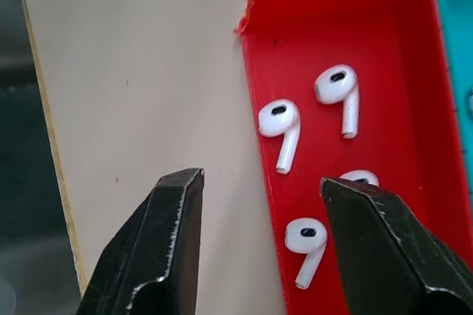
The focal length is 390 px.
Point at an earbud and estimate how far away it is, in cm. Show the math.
Location: (306, 235)
Endpoints: (305, 218), (305, 288)
Size in the image = 288 - 218 = 70 px
True size ≈ 2.9 cm
Depth = focal length × true size / size in the image = 390 × 2.9 / 70 = 16.2 cm
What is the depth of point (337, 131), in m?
0.170
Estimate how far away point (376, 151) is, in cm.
17.0
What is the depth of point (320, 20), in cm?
16.9
